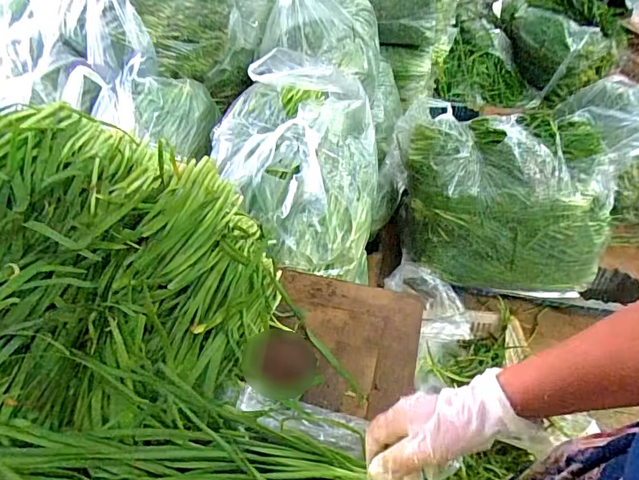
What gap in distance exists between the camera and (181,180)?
559 mm

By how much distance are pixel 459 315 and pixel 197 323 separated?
89.8cm

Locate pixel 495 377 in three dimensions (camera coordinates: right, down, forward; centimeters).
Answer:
(15.0, 11.8, 38.3)

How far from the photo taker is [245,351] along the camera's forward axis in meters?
0.565

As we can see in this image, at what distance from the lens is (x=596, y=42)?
1853 millimetres

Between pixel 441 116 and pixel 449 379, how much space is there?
2.289ft

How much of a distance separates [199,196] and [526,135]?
3.084ft

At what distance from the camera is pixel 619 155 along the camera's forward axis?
108.4 cm

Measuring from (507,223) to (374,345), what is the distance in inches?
29.01

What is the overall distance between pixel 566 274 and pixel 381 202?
0.550 meters

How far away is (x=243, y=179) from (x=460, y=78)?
1.601 m

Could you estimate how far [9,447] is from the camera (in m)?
0.404

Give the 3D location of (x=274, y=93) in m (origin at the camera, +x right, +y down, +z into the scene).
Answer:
(-0.096, -0.311, 0.954)

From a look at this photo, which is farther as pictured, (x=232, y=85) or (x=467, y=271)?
(x=467, y=271)

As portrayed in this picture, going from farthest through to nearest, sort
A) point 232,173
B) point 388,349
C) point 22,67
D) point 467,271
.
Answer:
point 467,271, point 22,67, point 232,173, point 388,349

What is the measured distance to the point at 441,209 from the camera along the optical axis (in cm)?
119.7

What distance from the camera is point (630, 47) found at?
193.8 cm

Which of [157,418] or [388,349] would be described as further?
[388,349]

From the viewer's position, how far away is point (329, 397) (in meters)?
0.543

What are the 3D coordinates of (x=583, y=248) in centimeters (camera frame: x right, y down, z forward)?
(70.0, 2.2, 118.7)

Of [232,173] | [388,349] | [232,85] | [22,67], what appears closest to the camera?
[388,349]

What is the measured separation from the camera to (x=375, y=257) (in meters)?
1.478

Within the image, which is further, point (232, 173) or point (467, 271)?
point (467, 271)
